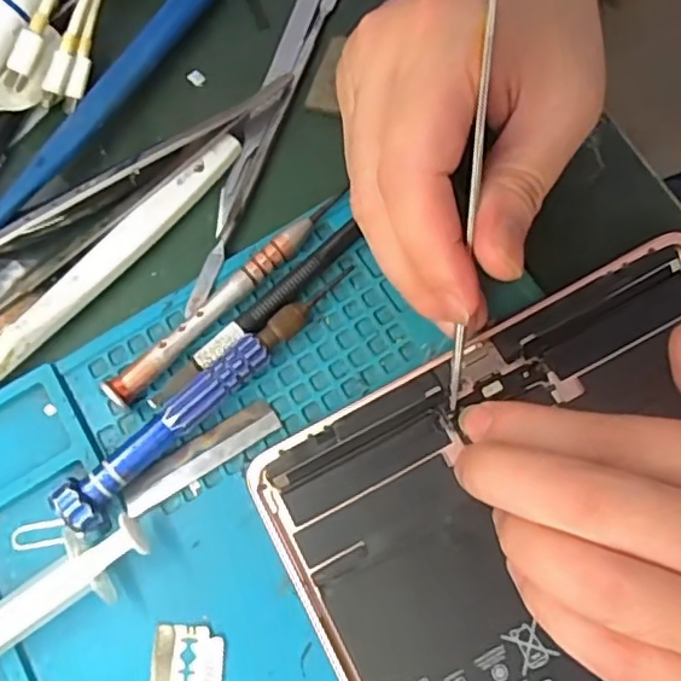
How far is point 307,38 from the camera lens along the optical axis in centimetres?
28.2

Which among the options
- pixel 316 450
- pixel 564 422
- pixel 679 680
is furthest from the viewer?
pixel 316 450

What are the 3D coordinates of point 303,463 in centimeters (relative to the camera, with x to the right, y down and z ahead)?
(-1.2, 4.0, 22.3)

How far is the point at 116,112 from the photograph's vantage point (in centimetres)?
27.0

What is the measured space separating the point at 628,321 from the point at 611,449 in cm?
6.2

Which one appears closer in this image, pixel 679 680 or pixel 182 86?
pixel 679 680

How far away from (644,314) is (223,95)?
187 mm

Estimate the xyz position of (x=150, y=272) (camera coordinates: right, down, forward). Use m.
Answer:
(-0.072, -0.026, 0.257)

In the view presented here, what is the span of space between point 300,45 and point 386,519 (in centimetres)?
19.4

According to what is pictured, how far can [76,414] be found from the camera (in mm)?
236

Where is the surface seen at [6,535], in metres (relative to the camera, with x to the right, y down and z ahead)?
(-0.111, 0.065, 0.227)

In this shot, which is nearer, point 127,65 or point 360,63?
point 360,63

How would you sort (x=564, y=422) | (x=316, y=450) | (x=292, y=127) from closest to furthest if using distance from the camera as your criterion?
1. (x=564, y=422)
2. (x=316, y=450)
3. (x=292, y=127)

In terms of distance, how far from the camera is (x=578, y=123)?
7.94 inches

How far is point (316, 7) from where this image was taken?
28.6cm

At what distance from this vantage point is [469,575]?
21.0cm

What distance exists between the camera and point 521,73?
199 mm

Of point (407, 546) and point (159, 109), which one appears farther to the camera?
point (159, 109)

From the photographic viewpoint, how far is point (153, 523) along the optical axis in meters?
0.225

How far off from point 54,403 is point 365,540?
0.387 ft

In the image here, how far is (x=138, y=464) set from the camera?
0.221 m

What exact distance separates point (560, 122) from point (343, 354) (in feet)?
0.335

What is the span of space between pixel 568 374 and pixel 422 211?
0.083m
